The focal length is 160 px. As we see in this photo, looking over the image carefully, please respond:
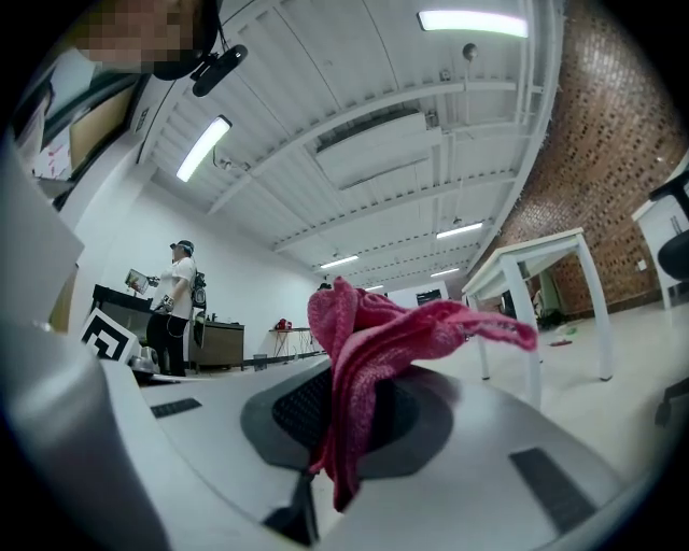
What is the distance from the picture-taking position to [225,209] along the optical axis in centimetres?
268.5

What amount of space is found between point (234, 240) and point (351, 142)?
2993 mm

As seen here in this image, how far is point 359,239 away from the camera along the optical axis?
421.1 centimetres

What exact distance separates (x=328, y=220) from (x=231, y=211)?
2.05 metres

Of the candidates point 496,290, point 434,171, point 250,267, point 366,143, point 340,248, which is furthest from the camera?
point 340,248

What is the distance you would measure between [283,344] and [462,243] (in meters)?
6.05

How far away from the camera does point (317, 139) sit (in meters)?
1.81

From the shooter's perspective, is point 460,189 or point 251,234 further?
point 251,234

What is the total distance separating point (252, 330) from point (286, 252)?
2.33m

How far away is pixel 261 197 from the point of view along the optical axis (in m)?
2.62

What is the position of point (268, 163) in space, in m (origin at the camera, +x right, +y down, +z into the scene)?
(-1.109, -1.580, 1.863)

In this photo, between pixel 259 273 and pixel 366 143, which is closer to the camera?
pixel 366 143

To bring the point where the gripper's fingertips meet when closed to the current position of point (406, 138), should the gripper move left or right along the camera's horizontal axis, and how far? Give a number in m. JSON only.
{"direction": "right", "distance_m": 0.707}

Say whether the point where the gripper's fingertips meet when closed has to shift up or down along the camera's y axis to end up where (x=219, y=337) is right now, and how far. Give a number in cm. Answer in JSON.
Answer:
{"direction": "down", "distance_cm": 87.7}

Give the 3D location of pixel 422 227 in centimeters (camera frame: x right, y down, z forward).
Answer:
(189.2, -125.3, 386.1)

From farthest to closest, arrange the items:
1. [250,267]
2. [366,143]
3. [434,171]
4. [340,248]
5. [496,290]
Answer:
1. [340,248]
2. [250,267]
3. [434,171]
4. [366,143]
5. [496,290]

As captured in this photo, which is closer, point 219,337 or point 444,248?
point 219,337

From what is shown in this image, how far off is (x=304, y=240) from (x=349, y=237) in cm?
114.1

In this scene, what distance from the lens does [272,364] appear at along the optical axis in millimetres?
3155

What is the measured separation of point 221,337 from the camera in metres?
2.05

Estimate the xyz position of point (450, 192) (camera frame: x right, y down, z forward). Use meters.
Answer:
(1.880, -1.560, 2.520)

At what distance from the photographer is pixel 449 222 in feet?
11.99

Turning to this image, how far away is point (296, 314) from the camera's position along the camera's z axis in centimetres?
430.1

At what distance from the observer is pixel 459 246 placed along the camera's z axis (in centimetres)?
487.3

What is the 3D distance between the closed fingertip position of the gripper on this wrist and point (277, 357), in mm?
4035

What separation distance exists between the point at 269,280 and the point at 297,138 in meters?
3.10

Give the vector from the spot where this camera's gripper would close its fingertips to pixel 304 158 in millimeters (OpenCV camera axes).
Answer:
(-646, -1793, 1946)
